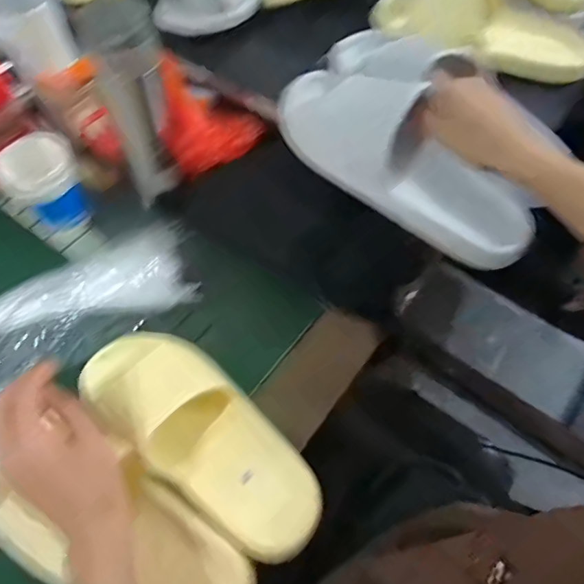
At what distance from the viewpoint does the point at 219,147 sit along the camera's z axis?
51.5 cm

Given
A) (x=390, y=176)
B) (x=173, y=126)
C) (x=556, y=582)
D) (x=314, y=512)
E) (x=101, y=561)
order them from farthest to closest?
(x=173, y=126) → (x=390, y=176) → (x=314, y=512) → (x=101, y=561) → (x=556, y=582)

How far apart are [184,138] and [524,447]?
1.059 metres

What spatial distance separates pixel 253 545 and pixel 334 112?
40.5cm

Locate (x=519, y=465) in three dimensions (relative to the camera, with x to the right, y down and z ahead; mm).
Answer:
(538, 411, 1094)

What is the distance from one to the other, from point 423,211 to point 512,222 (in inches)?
3.22

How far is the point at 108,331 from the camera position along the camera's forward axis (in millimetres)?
492

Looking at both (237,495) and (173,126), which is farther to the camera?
(173,126)

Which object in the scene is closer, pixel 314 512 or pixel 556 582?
pixel 556 582

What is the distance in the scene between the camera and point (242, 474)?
1.312ft

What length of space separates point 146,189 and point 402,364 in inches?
33.25

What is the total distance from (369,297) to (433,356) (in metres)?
0.756

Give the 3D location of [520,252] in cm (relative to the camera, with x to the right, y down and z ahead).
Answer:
(20.5, -3.6, 41.5)

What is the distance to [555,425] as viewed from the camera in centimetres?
111.3

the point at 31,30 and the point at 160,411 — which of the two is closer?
the point at 160,411

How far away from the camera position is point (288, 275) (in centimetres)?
51.8

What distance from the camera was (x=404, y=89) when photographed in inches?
17.40

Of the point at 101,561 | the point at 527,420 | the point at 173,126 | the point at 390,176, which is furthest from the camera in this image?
the point at 527,420

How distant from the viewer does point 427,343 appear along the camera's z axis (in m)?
1.193

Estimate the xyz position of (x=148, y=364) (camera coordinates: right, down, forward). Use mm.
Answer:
(-139, 71, 441)

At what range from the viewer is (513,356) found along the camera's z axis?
140.0 cm

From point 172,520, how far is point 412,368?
2.959 ft

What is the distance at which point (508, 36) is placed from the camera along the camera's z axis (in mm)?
578
